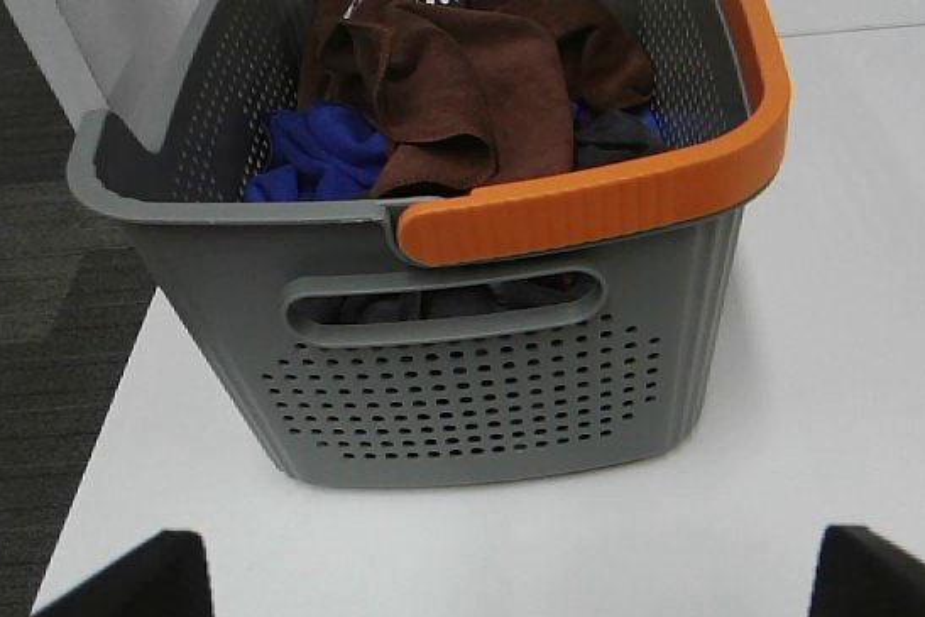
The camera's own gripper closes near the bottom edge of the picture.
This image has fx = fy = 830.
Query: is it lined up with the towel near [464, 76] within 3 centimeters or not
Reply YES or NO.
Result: NO
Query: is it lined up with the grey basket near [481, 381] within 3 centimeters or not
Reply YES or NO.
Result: NO
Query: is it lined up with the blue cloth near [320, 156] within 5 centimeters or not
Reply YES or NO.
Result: NO
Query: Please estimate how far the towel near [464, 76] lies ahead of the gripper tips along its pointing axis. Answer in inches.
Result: 14.8 inches
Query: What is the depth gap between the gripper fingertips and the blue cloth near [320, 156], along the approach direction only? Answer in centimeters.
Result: 38.9 centimeters
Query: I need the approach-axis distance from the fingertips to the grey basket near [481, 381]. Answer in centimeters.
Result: 22.6 centimeters
